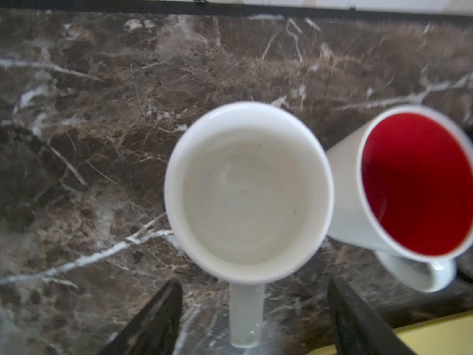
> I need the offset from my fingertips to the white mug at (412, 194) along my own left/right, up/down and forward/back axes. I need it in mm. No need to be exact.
That's 128 mm to the right, 6 mm up and 74 mm forward.
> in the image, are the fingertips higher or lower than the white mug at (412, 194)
The fingertips are lower in the image.
